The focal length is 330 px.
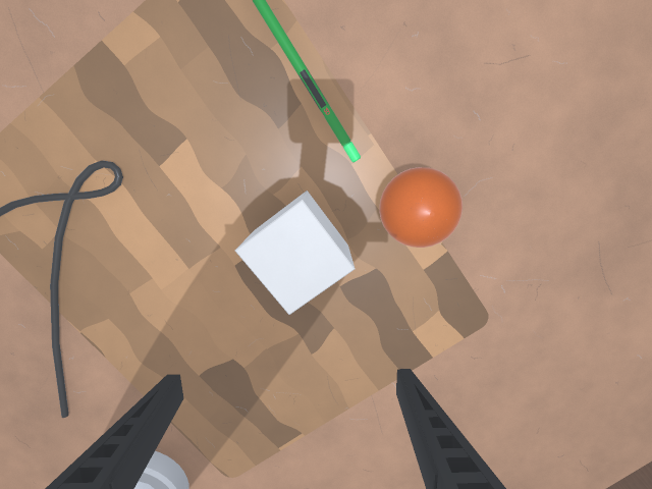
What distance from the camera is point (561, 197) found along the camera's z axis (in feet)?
0.875

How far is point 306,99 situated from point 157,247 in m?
0.167

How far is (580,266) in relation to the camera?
281 mm

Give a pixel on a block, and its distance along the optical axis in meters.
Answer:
(296, 254), 0.211 meters

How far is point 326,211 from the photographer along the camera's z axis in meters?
0.267

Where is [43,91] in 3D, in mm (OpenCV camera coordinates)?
(-207, -112, 244)

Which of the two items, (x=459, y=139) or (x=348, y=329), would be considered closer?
(x=459, y=139)

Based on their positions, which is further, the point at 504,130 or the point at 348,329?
the point at 348,329

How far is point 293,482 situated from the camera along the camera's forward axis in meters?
0.335

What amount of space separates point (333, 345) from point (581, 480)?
0.965ft

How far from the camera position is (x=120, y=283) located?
0.281 meters

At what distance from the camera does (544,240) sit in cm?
27.5

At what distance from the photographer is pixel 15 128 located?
25.0cm

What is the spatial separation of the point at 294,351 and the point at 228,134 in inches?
7.48

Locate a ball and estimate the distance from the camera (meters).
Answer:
(421,207), 0.211 meters

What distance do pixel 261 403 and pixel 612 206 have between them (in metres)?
0.344

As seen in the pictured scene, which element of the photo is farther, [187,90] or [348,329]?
[348,329]

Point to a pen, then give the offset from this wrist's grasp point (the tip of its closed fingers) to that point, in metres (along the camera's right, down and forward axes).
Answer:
(307, 78), offset (-0.003, -0.157, 0.140)

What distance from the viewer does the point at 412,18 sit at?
23.5 cm

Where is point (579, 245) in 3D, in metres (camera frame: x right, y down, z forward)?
(0.209, 0.000, 0.277)
